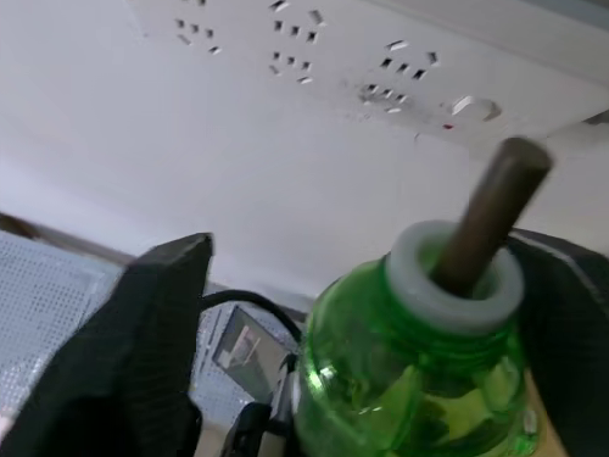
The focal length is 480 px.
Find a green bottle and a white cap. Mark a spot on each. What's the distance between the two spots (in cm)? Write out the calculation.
Green bottle: at (441, 347), depth ~ 7.4 cm
White cap: at (447, 312), depth ~ 7.2 cm
Difference in the image plane ~ 0.6 cm
Depth difference = 7.4 - 7.2 = 0.2 cm
Distance = sqrt(difference in the image plane**2 + depth difference**2) = sqrt(0.6**2 + 0.2**2) = 0.6 cm
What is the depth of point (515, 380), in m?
0.080
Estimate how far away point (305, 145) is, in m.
0.363
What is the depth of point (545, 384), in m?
0.080
